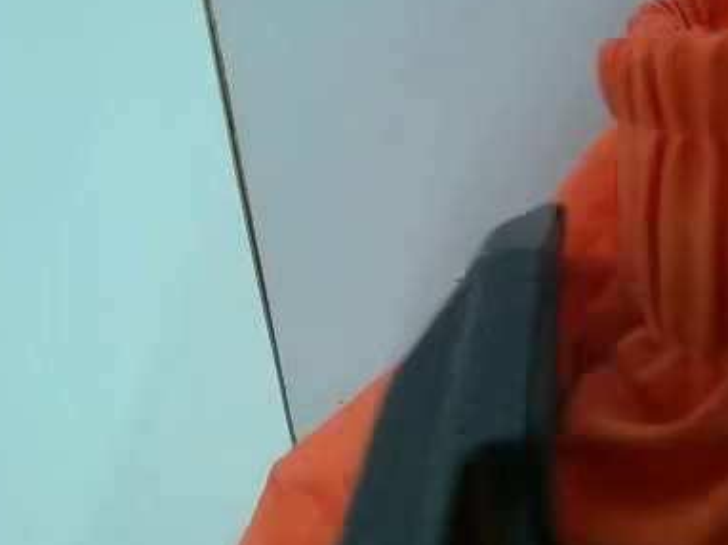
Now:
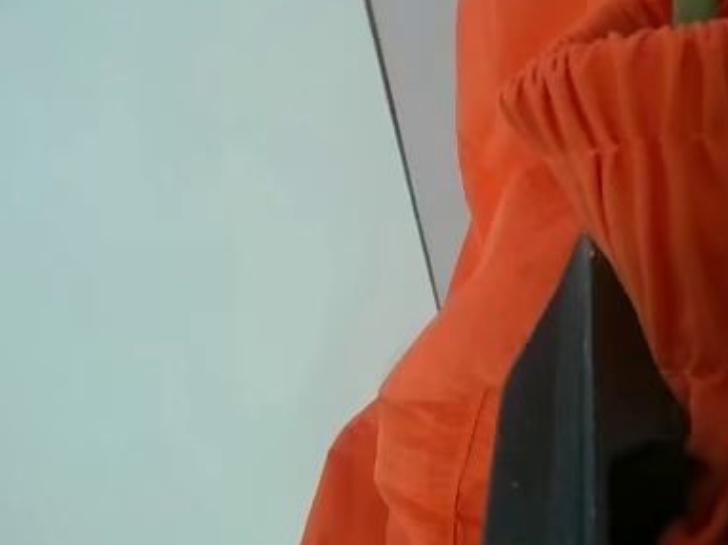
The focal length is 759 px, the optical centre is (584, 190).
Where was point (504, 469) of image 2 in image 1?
on the gripper
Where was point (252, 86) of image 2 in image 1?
[89, 230]
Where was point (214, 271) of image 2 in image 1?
[28, 441]
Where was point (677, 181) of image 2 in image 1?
moved
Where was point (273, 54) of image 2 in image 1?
[117, 196]
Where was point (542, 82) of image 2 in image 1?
moved
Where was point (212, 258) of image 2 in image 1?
[26, 425]
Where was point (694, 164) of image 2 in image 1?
moved
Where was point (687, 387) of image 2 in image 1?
on the gripper
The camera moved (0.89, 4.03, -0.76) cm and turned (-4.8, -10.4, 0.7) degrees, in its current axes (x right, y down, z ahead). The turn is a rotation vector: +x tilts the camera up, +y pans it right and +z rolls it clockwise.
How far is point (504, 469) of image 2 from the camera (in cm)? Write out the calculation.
Same point in image 1: it moves with the camera, so can't triangulate
Estimated depth ≈ 6.0 cm
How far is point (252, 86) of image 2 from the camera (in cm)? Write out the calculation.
Same point in image 1: (89, 230)
Lens distortion: small
Without the rotation = (89, 230) rotated by (4.8, 10.4, -0.7) degrees = (267, 170)
Disparity in y = 170 − 86 = 84 px
Pixels from centre = 170 − 190 = -20 px
Depth = (focal length × move down − pixels from centre × move ahead) / disparity = (759 × 4.03 − (-20) × (-0.76)) / 84 = (3058.77 − 15.2) / 84 = 3043.57 / 84 = 36.2 cm
